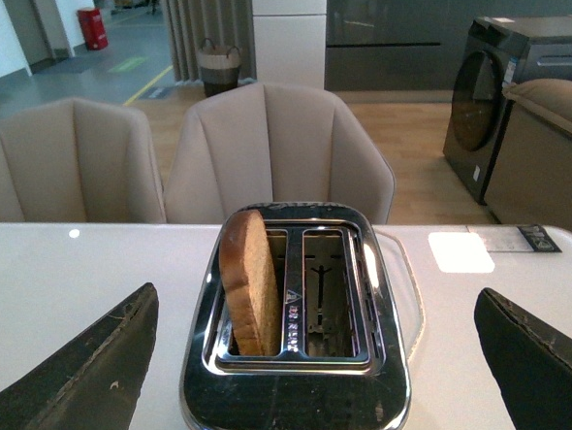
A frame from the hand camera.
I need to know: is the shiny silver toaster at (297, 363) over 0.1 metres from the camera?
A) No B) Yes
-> B) Yes
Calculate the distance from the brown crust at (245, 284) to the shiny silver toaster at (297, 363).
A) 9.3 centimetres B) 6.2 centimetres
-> B) 6.2 centimetres
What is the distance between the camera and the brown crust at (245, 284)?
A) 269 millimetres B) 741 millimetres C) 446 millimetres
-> A) 269 millimetres
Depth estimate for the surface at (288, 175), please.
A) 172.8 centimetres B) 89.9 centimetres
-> B) 89.9 centimetres
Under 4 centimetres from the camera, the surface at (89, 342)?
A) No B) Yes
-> A) No
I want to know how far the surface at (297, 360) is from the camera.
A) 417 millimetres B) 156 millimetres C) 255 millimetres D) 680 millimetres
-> C) 255 millimetres
